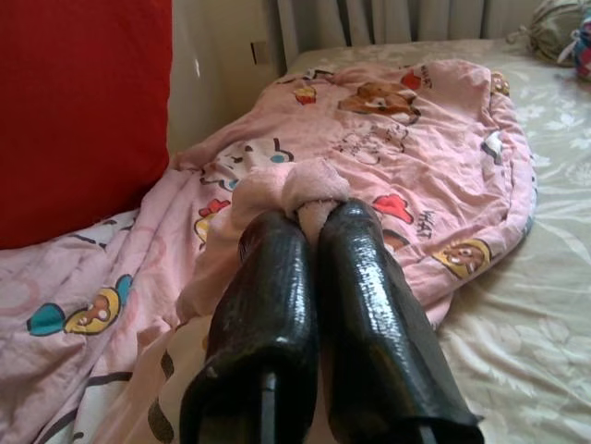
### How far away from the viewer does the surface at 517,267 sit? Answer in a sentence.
The surface at 517,267 has a depth from the camera of 19.5 in.

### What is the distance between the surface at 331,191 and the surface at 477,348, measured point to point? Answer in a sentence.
The surface at 331,191 and the surface at 477,348 are 16.4 in apart.

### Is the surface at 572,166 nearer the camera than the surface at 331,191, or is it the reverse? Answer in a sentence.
Between the surface at 572,166 and the surface at 331,191, the one more in the foreground is the surface at 331,191.

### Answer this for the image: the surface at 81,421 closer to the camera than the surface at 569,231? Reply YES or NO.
YES

